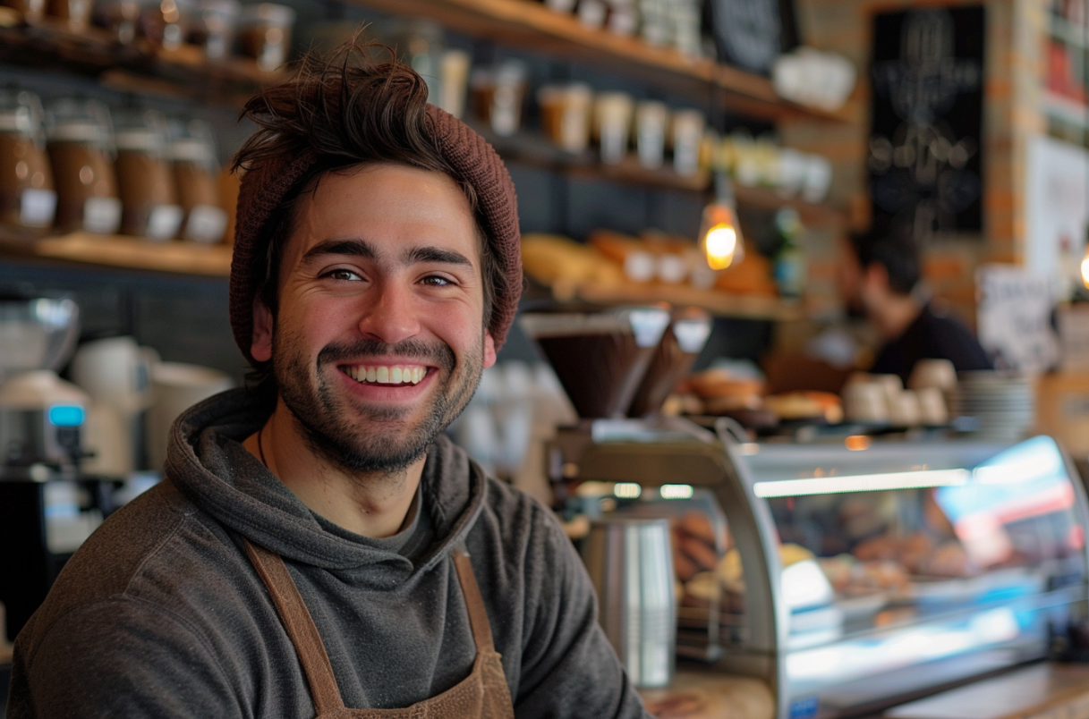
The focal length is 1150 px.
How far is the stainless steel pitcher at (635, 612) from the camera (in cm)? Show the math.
Opposite edges: (626, 517), (637, 687)
Actual size ≈ 27.6 cm
Size in the image = √((637 - 626)² + (687 - 517)²) = 170 px
Distance = focal length · actual size / size in the image = 1150 · 27.6 / 170 = 186.7 cm
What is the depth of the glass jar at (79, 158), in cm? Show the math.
Opposite edges: (73, 99), (91, 232)
Actual size ≈ 29.8 cm
Size in the image = √((91 - 73)² + (232 - 99)²) = 134 px
Distance = focal length · actual size / size in the image = 1150 · 29.8 / 134 = 255.7 cm
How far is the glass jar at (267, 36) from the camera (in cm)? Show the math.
Opposite edges: (268, 3), (268, 70)
Actual size ≈ 17.6 cm
Size in the image = 70 - 3 = 67 px
Distance = focal length · actual size / size in the image = 1150 · 17.6 / 67 = 302.1 cm
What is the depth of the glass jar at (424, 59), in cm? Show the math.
Opposite edges: (389, 33), (438, 102)
Actual size ≈ 23.5 cm
Size in the image = √((438 - 389)² + (102 - 33)²) = 85 px
Distance = focal length · actual size / size in the image = 1150 · 23.5 / 85 = 317.9 cm
